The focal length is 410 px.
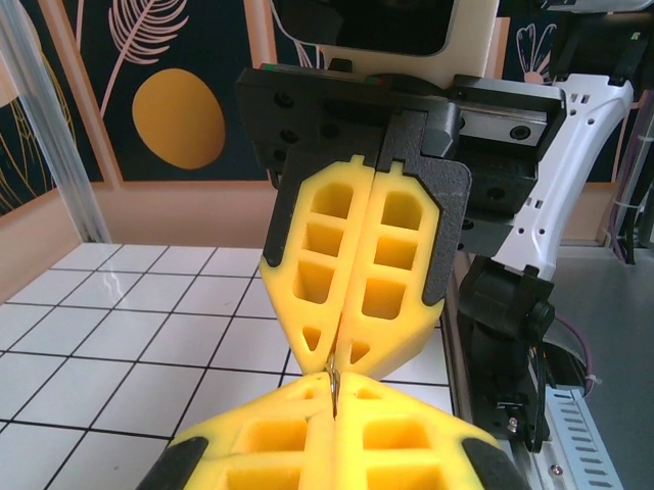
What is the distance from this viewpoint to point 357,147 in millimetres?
119

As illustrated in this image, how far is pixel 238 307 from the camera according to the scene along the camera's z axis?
615 millimetres

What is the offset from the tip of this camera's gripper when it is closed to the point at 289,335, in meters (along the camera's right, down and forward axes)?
(-0.011, -0.011, 0.015)

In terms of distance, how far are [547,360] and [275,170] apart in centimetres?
47.5

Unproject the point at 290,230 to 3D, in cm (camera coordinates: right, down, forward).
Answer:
(-1.0, -0.5, 11.5)

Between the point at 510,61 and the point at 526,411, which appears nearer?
the point at 526,411

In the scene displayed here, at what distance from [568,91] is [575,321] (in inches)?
12.55

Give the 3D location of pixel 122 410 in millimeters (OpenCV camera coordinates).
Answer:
(-235, 190, 464)

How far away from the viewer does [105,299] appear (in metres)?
0.653

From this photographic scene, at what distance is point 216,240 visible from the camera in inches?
33.14

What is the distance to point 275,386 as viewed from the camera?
0.484 meters

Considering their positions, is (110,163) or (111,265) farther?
(110,163)

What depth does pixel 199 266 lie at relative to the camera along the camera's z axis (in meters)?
0.722

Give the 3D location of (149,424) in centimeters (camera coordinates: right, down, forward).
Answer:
(-19.6, 19.7, 44.7)

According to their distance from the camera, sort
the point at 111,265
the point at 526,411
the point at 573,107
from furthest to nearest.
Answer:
1. the point at 111,265
2. the point at 526,411
3. the point at 573,107

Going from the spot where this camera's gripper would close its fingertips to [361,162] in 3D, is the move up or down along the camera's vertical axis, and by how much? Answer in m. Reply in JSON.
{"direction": "up", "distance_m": 0.059}

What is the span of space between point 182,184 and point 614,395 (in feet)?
2.483

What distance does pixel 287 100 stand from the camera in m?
0.130

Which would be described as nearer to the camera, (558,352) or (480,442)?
(480,442)

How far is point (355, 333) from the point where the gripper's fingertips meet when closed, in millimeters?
18

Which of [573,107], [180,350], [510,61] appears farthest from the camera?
[510,61]

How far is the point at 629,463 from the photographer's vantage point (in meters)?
0.379

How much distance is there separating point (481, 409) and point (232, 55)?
0.630 meters

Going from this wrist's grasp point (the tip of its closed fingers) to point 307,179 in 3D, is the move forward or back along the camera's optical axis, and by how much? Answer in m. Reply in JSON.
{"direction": "forward", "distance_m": 0.025}

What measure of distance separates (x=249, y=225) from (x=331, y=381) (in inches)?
29.43

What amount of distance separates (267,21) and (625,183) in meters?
0.623

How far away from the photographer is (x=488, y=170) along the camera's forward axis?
0.137 meters
